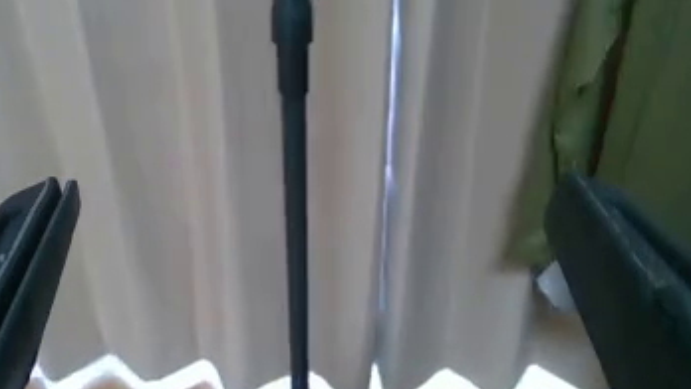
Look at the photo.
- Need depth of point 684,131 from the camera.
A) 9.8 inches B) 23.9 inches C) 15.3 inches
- B
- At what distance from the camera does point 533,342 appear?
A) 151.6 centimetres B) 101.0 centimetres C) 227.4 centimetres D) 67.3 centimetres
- B
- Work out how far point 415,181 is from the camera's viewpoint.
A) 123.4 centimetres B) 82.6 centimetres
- B
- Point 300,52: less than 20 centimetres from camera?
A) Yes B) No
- B
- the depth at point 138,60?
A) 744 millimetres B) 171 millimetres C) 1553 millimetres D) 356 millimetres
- A
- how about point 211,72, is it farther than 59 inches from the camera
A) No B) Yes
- A
